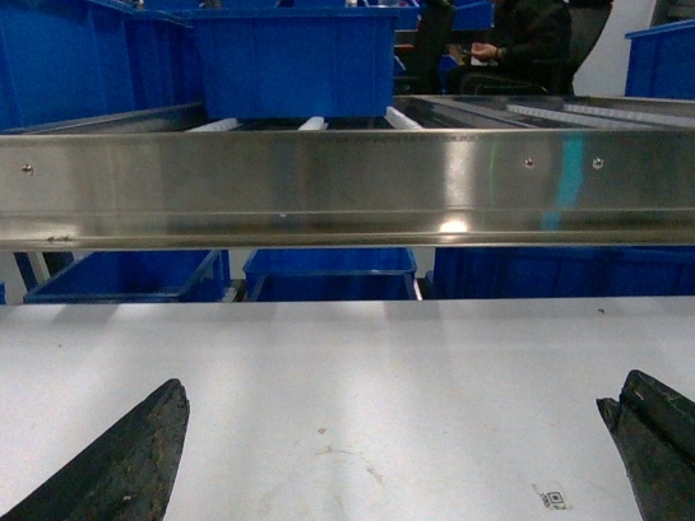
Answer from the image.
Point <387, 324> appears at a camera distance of 498 mm.
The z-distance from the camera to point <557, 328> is 489 mm.
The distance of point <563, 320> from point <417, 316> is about 142 mm.
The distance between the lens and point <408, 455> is 355 mm.
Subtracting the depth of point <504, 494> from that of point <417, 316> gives 183 mm.
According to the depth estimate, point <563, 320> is 500 mm from the camera.
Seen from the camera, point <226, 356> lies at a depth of 460 mm.
